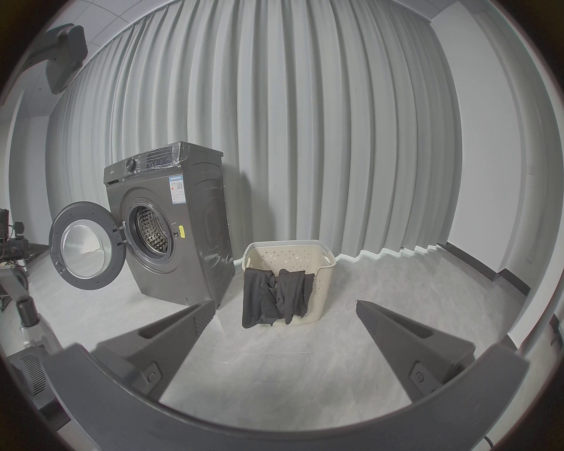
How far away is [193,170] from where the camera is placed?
1.866 feet

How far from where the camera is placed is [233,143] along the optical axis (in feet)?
3.22

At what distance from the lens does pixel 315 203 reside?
3.566ft

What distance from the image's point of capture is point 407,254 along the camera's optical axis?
121.7 centimetres

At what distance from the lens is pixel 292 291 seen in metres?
0.53

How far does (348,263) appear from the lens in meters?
1.18

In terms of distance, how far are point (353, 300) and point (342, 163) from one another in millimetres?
899

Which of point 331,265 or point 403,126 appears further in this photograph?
point 403,126

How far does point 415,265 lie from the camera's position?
3.410 ft

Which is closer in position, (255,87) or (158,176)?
(158,176)

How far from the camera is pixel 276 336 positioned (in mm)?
614

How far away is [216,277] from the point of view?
2.548ft

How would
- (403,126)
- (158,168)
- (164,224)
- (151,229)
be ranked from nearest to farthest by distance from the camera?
(158,168) → (164,224) → (151,229) → (403,126)

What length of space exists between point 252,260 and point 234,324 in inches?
13.64

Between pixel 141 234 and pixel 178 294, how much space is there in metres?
0.41

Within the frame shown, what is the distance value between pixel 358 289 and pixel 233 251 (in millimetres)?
955

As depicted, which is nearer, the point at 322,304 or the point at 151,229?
the point at 322,304

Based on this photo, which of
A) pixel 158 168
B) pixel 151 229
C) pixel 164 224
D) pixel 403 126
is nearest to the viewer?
pixel 158 168

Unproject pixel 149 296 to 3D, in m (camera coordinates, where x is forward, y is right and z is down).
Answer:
(0.756, -0.892, 0.483)

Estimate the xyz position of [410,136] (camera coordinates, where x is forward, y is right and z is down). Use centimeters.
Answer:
(88.9, 102.6, -70.8)

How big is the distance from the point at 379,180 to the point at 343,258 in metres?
0.71

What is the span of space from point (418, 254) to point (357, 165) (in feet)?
3.62

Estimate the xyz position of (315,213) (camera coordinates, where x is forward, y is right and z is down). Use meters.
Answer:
(1.118, 0.244, -0.082)
